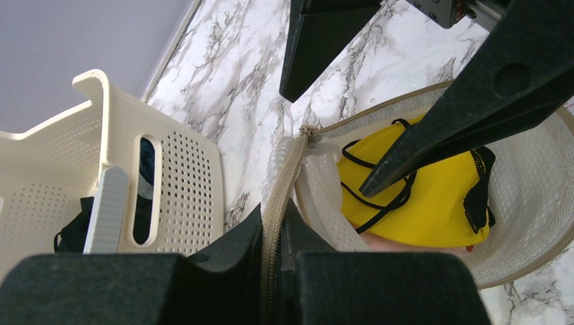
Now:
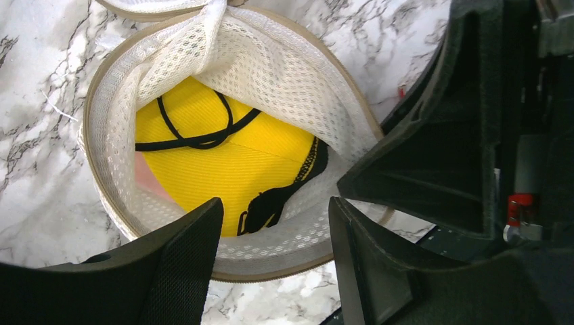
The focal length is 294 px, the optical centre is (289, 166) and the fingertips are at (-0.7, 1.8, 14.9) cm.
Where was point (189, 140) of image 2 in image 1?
[390, 205]
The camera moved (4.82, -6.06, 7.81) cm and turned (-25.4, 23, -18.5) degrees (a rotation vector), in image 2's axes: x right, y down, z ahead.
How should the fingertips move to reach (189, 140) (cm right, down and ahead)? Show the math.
In image 1: (390, 205)
Lens distortion: small
With the camera's turn undone = (390, 205) rotated by (25.4, -23, 18.5) degrees = (274, 84)
Parallax in x = 274 - 189 = 85 px
Pixels from centre = 274 - 289 = -15 px
Depth = (focal length * move right - pixels from centre * move ahead) / parallax = (294 * 4.82 - (-15) * 7.81) / 85 = (1417.08 - (-117.15)) / 85 = 1534.23 / 85 = 18.0 cm
Right of the camera = (x - centre x) * depth / focal length = (189 - 289) * 18.0 / 294 = -6.1 cm
Down from the camera = (y - centre y) * depth / focal length = (140 - 166) * 18.0 / 294 = -1.6 cm
From the fingertips = (right, down, depth) - fingertips = (-6.1, -1.6, 18.0) - (-0.7, 1.8, 14.9) = (-5.4, -3.4, 3.1) cm
Between the fingers? no
